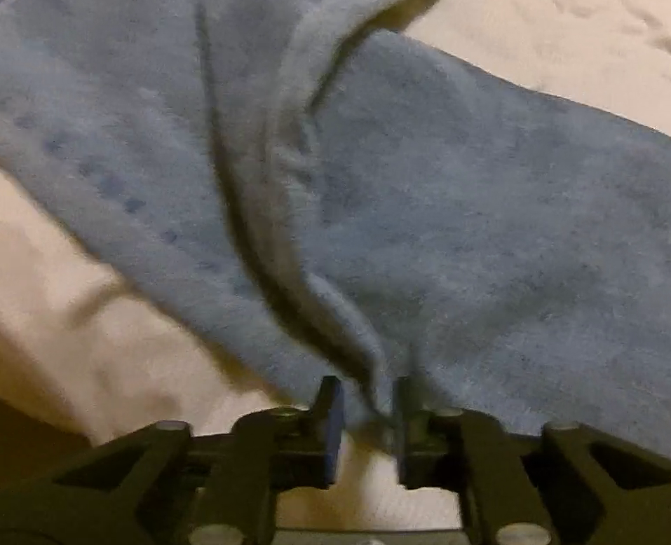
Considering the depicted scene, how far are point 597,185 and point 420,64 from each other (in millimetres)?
98

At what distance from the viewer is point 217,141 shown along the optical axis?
213 millimetres

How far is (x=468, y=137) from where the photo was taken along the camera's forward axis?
0.223 m

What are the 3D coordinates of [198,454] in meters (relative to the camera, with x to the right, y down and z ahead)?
(-0.026, 0.034, 0.092)

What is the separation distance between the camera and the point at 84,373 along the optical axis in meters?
0.193

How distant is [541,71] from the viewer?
0.314 m

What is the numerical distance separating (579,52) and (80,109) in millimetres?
327

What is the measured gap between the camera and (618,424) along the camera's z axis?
0.183 metres

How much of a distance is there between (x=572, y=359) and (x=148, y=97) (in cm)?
21.2

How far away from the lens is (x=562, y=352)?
192 mm

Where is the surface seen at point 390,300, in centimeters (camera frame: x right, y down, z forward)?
(2.0, 1.0, 19.1)

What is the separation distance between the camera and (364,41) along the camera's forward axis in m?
0.232

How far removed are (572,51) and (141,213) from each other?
1.019 ft

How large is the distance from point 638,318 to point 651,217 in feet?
0.171

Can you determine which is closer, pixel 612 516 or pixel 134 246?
pixel 612 516

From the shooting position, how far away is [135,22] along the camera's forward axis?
22.8cm

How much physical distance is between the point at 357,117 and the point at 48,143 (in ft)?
0.448

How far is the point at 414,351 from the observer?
0.613 ft

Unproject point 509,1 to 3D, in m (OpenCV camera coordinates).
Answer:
(0.123, -0.199, 0.331)

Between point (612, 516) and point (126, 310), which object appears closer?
point (612, 516)
